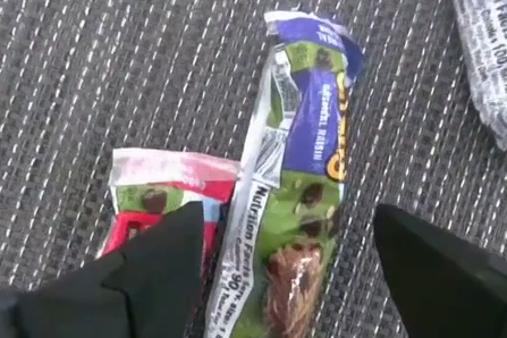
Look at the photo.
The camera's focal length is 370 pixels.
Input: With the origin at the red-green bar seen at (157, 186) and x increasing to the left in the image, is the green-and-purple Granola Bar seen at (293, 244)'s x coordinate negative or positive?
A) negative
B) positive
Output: A
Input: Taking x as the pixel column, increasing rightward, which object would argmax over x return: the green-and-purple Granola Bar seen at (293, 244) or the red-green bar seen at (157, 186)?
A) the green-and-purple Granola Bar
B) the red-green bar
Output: A
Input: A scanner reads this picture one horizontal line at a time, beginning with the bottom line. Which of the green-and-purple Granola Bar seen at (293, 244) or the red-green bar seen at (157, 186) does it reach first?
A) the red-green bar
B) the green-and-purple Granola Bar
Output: B
